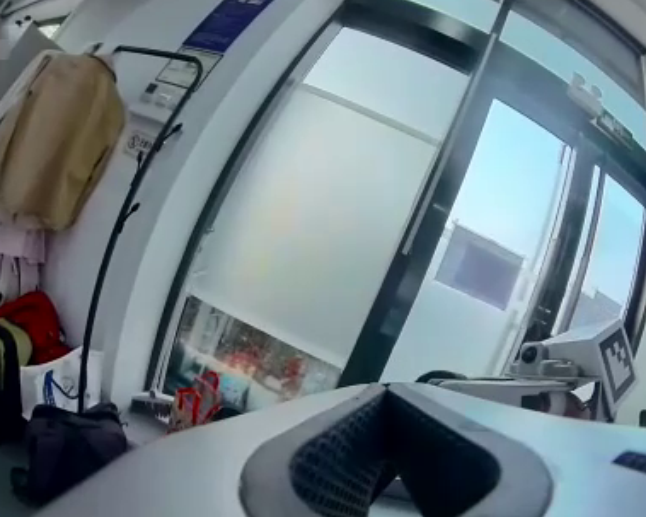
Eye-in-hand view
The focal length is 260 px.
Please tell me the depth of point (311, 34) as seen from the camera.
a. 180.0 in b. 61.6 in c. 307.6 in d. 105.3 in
b

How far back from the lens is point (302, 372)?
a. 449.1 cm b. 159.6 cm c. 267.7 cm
b

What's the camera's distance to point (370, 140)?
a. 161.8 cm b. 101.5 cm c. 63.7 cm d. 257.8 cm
a

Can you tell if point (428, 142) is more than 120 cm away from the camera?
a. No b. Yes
b

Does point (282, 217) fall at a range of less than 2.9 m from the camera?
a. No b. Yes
b

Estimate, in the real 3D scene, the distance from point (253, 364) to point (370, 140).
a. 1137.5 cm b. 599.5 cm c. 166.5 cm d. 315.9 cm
c

